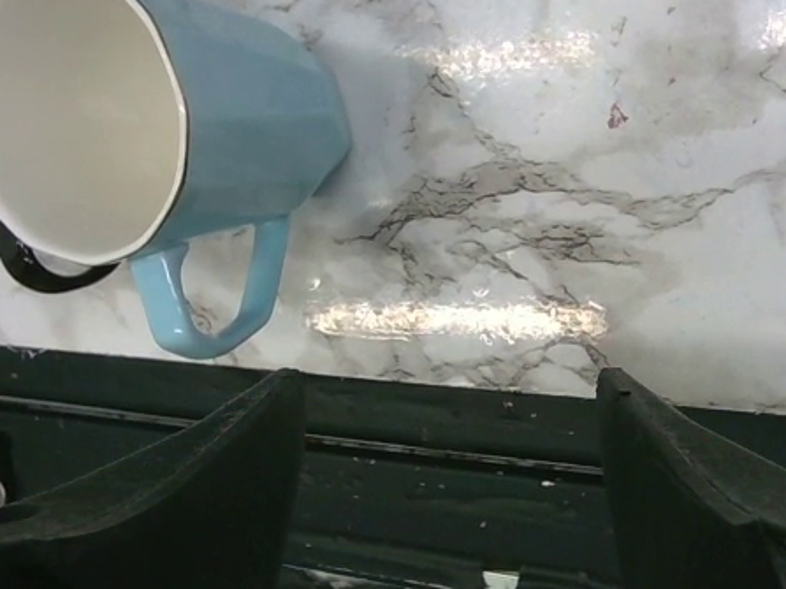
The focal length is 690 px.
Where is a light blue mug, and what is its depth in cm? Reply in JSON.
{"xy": [134, 116], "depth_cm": 22.1}
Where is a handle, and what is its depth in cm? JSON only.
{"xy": [159, 271], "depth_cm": 20.3}
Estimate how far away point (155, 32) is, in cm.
17.4
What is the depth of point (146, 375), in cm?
35.1
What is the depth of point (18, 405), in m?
0.386
